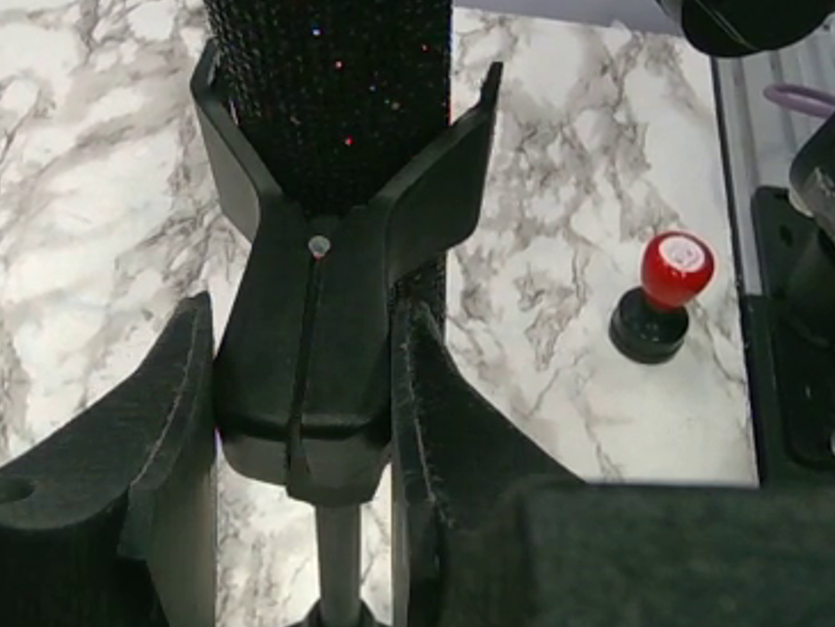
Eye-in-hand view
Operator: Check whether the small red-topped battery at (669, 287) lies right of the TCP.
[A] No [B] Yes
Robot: B
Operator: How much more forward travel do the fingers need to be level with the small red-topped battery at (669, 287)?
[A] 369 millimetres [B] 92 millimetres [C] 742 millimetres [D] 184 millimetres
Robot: D
